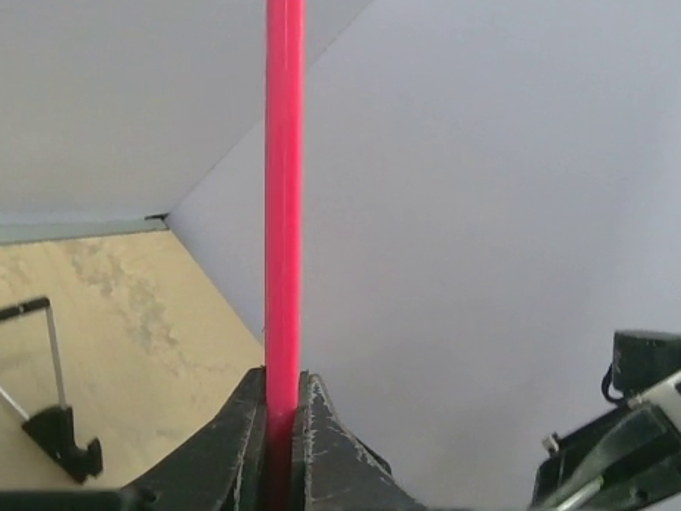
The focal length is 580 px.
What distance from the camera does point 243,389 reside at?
13.3 centimetres

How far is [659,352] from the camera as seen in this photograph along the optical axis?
0.486 metres

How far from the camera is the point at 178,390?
0.638 metres

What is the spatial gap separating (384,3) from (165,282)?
488mm

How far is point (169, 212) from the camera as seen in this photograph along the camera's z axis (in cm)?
93.4

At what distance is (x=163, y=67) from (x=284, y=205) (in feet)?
1.795

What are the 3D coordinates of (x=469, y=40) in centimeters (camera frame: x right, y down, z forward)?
(17.2, -28.6, 78.9)

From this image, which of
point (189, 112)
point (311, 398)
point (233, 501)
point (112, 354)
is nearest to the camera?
point (233, 501)

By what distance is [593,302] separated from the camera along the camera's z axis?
30.42 inches

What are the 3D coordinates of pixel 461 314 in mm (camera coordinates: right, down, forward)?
(171, 85, 822)

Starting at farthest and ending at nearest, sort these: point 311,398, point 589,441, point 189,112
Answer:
point 189,112 > point 589,441 > point 311,398

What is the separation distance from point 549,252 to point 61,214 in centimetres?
62.9

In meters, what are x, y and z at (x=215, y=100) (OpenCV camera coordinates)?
(-0.158, -0.194, 0.730)

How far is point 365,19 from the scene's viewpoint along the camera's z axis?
824 mm

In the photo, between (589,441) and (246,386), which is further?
(589,441)

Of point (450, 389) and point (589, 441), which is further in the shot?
point (450, 389)

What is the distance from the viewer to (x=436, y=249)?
825mm

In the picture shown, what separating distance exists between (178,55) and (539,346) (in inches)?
23.15

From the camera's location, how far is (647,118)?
28.98 inches

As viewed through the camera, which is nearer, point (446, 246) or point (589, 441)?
point (589, 441)

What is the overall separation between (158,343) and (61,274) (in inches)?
5.26

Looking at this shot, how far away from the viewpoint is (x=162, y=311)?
0.719m

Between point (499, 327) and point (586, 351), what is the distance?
0.117 meters
